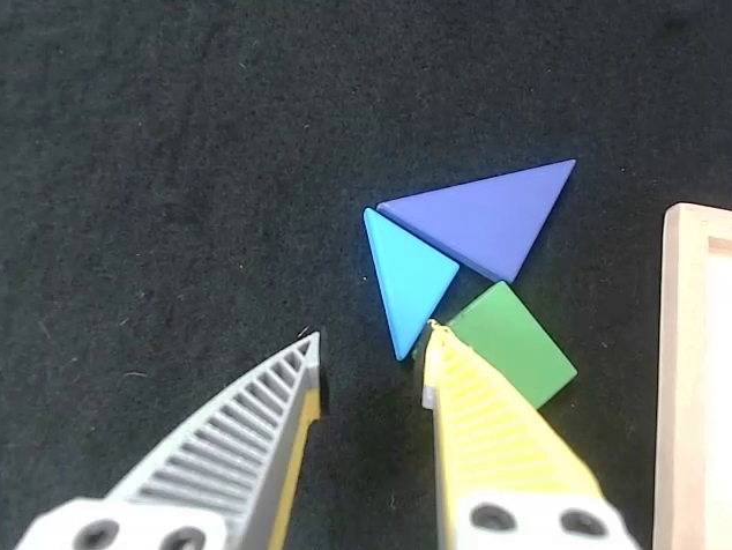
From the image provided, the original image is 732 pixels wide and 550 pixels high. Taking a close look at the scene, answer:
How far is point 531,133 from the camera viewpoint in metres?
0.179

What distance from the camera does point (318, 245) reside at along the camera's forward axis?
16.6 centimetres

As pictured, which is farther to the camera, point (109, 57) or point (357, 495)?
point (109, 57)

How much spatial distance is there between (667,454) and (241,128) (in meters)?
0.165

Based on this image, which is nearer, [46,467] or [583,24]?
[46,467]

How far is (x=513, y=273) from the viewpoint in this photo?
161 millimetres

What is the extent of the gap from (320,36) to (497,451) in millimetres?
150

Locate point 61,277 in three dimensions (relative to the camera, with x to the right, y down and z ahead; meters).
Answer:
(-0.092, 0.001, 0.158)

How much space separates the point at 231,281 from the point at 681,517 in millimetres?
148

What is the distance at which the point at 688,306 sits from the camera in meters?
0.166

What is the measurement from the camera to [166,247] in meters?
0.162

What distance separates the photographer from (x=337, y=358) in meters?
0.158

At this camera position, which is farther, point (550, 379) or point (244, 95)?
point (244, 95)

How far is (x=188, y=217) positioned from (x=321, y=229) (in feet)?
0.137

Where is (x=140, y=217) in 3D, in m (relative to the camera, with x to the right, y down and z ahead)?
(-0.071, -0.018, 0.163)

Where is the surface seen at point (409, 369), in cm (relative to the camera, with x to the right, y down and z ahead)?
(1.3, 2.8, 15.9)

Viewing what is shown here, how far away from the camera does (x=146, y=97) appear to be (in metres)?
0.172

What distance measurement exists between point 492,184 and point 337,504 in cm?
10.6

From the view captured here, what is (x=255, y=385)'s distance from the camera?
0.104m

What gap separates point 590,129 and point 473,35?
0.052 meters

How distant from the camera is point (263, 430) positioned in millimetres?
93
